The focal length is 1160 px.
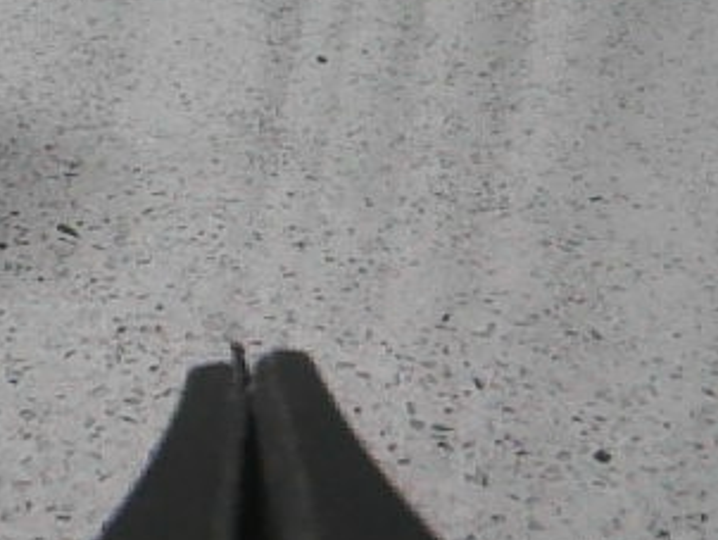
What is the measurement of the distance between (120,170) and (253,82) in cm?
6.4

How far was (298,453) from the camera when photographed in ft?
0.307

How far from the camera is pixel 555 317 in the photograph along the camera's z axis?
26.0 centimetres

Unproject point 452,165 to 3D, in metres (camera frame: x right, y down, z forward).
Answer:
(0.025, -0.028, 0.310)

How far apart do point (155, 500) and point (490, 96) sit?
10.77 inches

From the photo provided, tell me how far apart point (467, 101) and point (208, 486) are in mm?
265

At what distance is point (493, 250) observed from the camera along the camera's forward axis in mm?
278

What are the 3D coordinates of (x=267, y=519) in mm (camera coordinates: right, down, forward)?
(-7, 18, 89)

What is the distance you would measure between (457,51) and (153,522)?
30.2 cm

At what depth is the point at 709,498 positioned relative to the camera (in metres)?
0.221

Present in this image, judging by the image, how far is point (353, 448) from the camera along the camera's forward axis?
0.095m

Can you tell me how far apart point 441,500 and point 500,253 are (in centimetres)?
8.1

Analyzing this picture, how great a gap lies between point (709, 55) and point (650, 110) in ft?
0.174

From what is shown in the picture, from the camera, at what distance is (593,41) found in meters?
0.388

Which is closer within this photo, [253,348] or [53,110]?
[253,348]

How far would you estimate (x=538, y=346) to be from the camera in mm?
251

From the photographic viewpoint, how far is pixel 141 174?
0.288m

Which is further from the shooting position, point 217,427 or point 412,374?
point 412,374

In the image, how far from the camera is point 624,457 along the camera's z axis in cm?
22.7

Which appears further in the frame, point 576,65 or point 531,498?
point 576,65

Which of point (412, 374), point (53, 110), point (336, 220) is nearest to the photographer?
point (412, 374)

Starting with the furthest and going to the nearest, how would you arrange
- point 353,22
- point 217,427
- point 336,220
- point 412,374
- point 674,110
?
point 353,22 → point 674,110 → point 336,220 → point 412,374 → point 217,427

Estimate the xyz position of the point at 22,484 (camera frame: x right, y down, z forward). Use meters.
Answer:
(-0.058, 0.037, 0.202)
